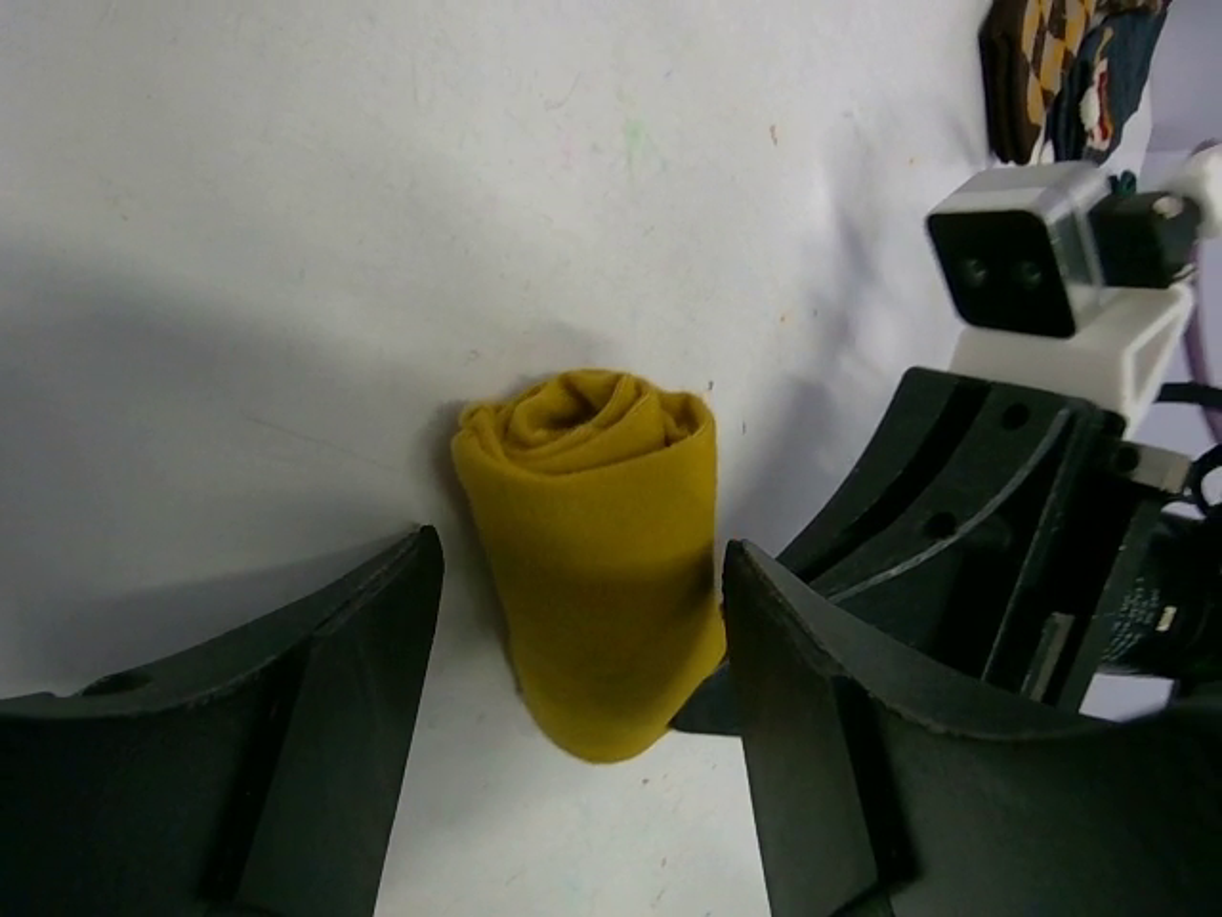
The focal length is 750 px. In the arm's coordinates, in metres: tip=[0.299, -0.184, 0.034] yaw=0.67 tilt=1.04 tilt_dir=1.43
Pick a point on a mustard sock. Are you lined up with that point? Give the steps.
Mustard sock: at (587, 472)
Going straight down, the gripper lands at: (578, 552)
Offset right in the picture ≈ -0.009 m
Offset up in the picture ≈ 0.020 m
Picture right, in the arm's axes = (cos(yaw), sin(yaw)) = (cos(0.67), sin(0.67)) = (0.784, 0.621)
Picture up, in the arm's axes = (-sin(yaw), cos(yaw)) = (-0.621, 0.784)
Move = offset right × picture right + offset up × picture up = -0.009 × (0.784, 0.621) + 0.020 × (-0.621, 0.784) = (-0.019, 0.010) m
Goal = tip + move = (0.299, -0.184) + (-0.019, 0.010) = (0.280, -0.174) m
Length of the move = √((-0.019)² + 0.010²) = 0.021 m
Lined up (within 0.02 m)? 0.021 ≥ 0.02, so no
